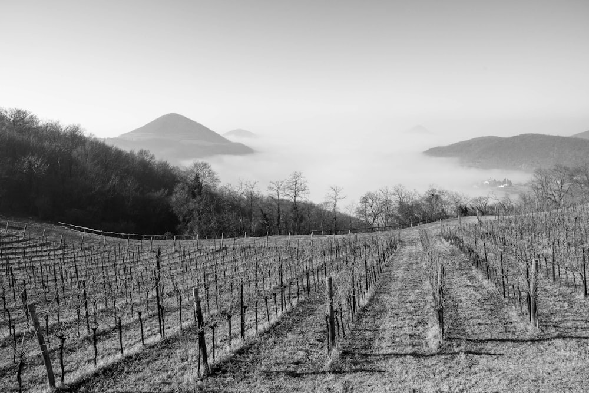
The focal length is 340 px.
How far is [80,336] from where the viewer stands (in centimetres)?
1305

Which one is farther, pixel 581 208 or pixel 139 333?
pixel 581 208

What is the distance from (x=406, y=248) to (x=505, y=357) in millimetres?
24509

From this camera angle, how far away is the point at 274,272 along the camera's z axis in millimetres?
21875

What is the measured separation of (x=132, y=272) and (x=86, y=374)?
14.5 m

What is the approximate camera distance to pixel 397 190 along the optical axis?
79438mm

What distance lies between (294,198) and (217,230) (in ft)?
48.0

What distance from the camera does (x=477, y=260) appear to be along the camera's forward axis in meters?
20.0

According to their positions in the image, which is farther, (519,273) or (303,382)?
(519,273)

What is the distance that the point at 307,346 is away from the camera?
1116 centimetres

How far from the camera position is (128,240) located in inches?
1361

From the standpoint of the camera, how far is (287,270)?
2403 cm

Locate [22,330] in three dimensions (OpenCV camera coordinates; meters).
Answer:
(-10.51, 5.19, 13.09)

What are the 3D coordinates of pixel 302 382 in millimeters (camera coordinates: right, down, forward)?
(211, 4917, 8977)

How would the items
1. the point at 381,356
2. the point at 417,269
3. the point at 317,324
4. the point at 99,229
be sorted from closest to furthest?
the point at 381,356 < the point at 317,324 < the point at 417,269 < the point at 99,229

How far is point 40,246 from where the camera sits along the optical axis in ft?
107

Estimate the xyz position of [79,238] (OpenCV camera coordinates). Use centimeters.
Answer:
(-2357, 464, 3709)

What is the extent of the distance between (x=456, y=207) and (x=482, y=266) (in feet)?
198

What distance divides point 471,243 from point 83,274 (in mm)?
31713

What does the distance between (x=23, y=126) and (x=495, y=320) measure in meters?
75.0

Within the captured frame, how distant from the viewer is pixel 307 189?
200ft

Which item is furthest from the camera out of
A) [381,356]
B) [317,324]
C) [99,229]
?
[99,229]

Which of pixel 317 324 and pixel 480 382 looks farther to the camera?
pixel 317 324
